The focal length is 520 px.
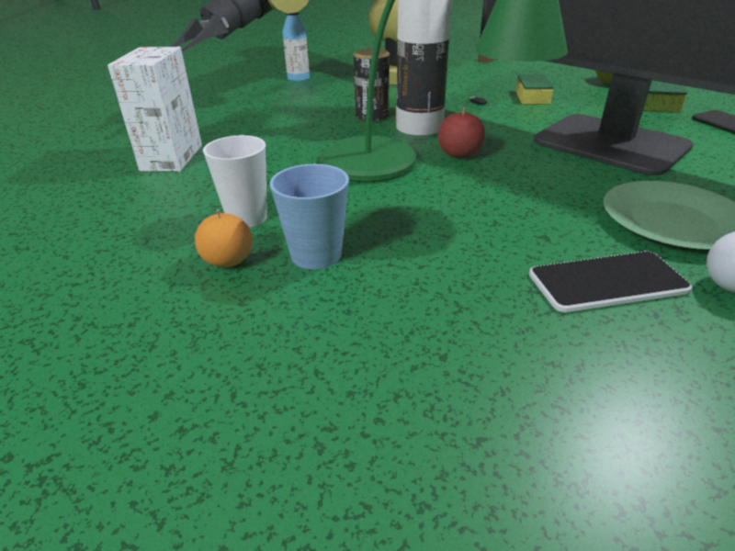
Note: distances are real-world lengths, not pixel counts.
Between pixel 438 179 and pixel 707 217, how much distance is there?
36.2 cm

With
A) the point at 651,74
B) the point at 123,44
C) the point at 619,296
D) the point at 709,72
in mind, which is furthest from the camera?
the point at 123,44

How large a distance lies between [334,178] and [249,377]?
0.836ft

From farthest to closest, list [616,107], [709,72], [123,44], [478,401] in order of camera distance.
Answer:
[123,44] > [616,107] > [709,72] > [478,401]

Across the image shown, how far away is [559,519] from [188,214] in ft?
1.915

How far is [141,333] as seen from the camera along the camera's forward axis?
20.74 inches

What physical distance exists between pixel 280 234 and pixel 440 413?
1.114 feet

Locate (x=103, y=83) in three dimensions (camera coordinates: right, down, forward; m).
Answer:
(-0.636, -0.463, 1.257)

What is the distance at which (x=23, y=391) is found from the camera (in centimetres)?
46.8

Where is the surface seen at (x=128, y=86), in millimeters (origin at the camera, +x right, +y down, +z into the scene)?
(-350, -276, 764)

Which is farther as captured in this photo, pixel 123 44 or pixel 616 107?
pixel 123 44

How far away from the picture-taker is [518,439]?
0.416 m

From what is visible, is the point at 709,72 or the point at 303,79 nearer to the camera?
the point at 709,72

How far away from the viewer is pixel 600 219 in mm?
691

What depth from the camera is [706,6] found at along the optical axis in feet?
2.351

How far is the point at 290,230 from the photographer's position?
22.85 inches

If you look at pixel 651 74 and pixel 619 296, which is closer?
pixel 619 296

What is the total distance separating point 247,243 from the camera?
600mm

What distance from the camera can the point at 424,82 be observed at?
0.889 metres

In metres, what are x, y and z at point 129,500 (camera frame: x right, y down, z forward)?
(-0.174, 0.164, 0.380)

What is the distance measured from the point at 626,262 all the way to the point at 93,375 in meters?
0.571

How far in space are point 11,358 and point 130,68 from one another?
0.450 m

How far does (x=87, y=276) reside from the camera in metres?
0.609
